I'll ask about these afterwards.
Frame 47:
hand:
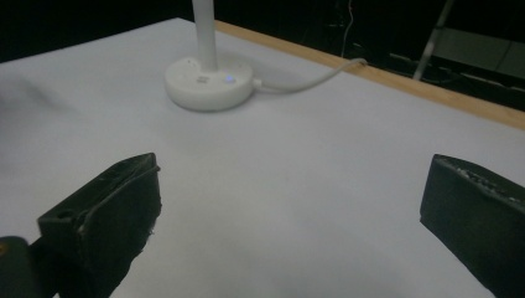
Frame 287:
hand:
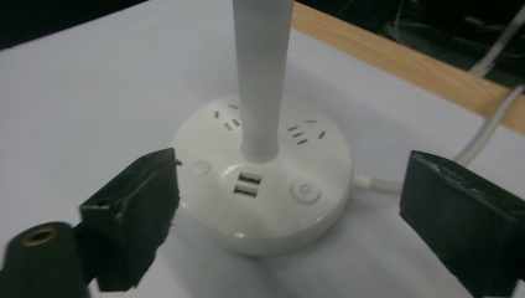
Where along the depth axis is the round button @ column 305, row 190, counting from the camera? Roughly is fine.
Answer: The camera is 6 inches from the round button @ column 305, row 190.
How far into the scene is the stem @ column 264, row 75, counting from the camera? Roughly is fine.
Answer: Roughly 5 inches.
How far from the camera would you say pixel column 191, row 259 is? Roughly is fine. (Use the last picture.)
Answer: I'd say 6 inches.
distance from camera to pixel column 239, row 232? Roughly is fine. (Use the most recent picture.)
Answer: The camera is 5 inches from pixel column 239, row 232.
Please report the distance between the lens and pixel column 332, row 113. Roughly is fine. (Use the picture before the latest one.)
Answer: Maybe 13 inches.
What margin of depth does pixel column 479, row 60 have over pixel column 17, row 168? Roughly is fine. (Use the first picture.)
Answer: 42 inches farther.
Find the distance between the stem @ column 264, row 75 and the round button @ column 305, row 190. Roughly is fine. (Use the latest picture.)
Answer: About 3 inches.
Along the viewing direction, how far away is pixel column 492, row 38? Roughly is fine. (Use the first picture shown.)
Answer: The depth is 49 inches.
